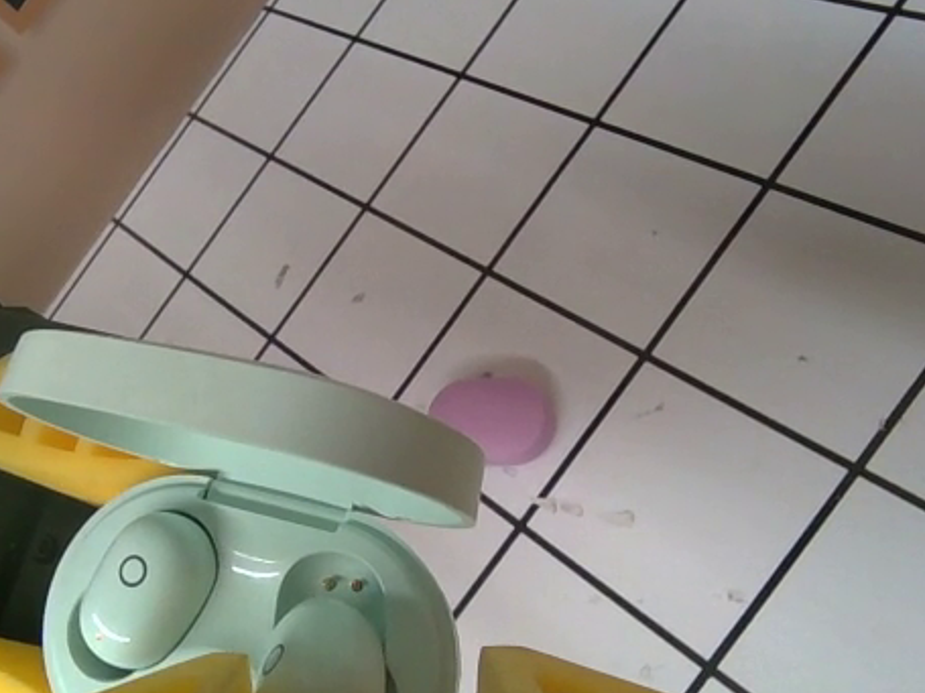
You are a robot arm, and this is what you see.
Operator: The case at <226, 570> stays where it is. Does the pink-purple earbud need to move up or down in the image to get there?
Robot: down
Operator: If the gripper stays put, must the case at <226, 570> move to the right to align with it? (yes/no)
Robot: yes
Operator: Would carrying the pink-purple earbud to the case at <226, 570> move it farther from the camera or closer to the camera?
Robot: closer
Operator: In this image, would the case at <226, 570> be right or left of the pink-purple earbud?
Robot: left
